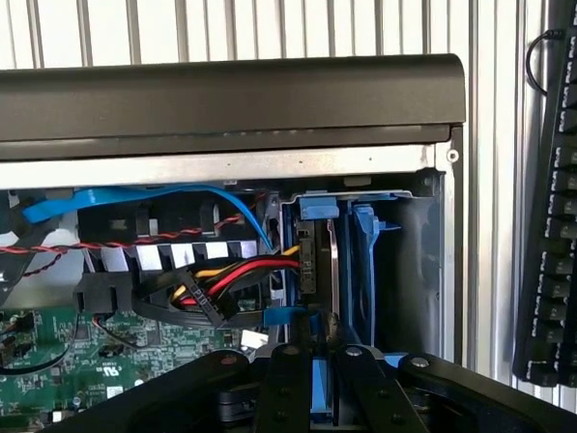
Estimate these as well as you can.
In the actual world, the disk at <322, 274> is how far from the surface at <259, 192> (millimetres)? Approximately 61 millimetres.
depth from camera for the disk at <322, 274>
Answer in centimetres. I'd say 17.8 centimetres.
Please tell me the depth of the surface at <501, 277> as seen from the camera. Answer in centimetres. Looks like 34.4 centimetres.
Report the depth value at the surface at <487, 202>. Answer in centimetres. Approximately 33.7 centimetres.
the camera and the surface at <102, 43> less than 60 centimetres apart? Yes
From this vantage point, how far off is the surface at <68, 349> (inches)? That's 12.0 inches.
